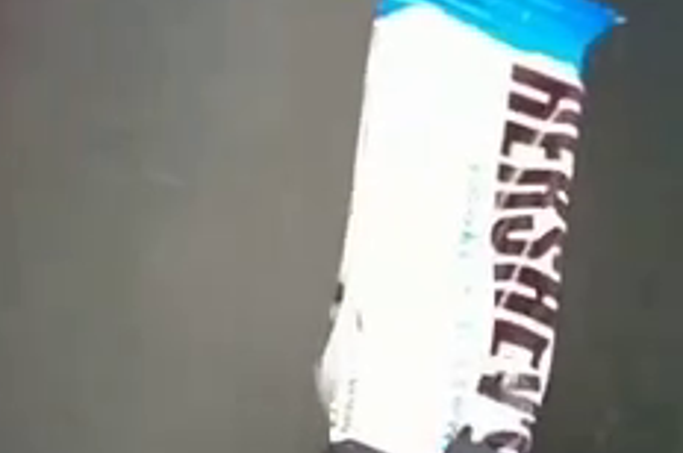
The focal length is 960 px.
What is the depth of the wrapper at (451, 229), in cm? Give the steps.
True size ~ 2.6 cm
Edge pixels: (351, 210), (559, 250)
Apparent size = sqrt((559 - 351)**2 + (250 - 210)**2) = 212 px
Depth = focal length * true size / apparent size = 960 * 2.6 / 212 = 11.8 cm
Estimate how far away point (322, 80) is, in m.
0.207
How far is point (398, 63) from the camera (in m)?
0.113
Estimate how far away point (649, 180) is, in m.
0.197
